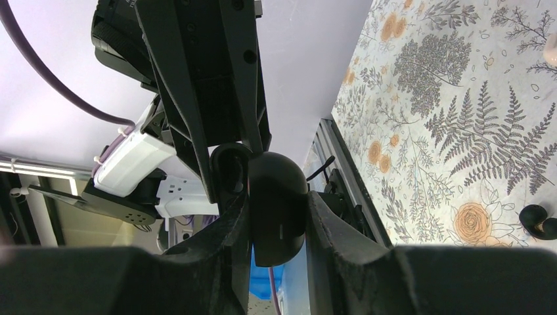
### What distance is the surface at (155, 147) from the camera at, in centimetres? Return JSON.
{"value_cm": 34.9}

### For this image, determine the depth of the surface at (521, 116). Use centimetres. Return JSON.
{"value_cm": 23.8}

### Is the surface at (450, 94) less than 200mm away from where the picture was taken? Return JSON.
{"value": false}

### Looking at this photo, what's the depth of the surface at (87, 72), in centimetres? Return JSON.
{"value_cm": 66.3}

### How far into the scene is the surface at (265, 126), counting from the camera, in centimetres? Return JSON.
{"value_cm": 21.8}

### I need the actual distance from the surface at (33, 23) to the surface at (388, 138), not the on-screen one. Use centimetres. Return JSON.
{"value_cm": 75.3}

